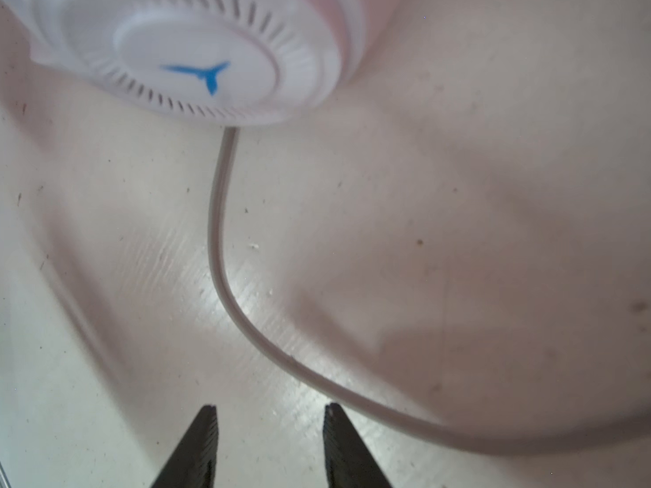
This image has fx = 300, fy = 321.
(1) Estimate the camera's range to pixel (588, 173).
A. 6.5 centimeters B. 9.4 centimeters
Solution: B.
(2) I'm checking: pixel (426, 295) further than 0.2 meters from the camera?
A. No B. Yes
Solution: A.
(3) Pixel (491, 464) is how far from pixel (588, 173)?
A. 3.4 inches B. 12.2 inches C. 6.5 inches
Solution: A.
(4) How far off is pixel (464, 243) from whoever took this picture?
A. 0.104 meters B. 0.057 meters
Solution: A.
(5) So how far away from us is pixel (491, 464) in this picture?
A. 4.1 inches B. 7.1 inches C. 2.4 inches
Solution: A.
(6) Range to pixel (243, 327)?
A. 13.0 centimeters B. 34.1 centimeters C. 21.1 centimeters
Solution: A.
